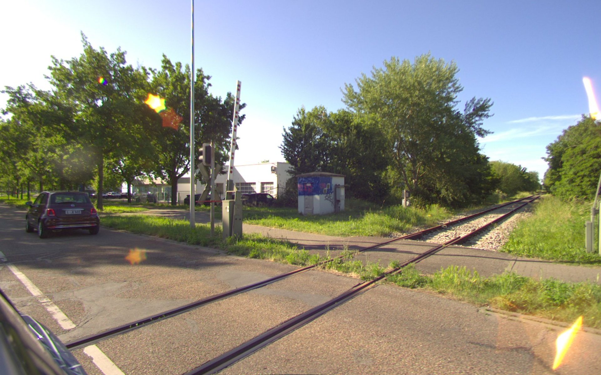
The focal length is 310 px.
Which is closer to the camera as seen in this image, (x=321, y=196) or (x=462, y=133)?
(x=321, y=196)

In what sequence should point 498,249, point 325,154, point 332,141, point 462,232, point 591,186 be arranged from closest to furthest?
point 498,249, point 462,232, point 591,186, point 325,154, point 332,141

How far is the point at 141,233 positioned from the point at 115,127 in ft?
38.6

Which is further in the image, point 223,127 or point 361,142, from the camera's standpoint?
point 223,127

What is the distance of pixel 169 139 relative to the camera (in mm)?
24355

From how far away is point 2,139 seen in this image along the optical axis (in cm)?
3361

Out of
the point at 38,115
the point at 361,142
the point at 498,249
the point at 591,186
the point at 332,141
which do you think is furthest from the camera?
the point at 332,141

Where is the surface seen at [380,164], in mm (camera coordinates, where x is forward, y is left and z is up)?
(28861, -7785, 1979)

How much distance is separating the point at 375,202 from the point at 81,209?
23.3m

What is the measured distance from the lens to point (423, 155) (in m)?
31.9

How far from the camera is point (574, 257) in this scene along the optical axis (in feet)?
22.5

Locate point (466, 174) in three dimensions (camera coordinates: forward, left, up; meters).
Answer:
(32.16, -17.53, 1.16)

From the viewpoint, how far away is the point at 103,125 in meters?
18.8

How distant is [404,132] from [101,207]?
95.5 ft

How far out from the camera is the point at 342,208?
2025 cm

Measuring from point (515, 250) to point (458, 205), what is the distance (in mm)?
42158

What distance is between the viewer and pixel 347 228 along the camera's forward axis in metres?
11.4

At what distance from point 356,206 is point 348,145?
603cm

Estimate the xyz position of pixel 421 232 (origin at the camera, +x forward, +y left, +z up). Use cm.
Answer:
(1252, -502, -180)

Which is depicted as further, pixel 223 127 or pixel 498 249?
pixel 223 127

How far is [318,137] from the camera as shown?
30600 mm

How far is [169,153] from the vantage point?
29.1 m

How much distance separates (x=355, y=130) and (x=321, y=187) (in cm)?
1154
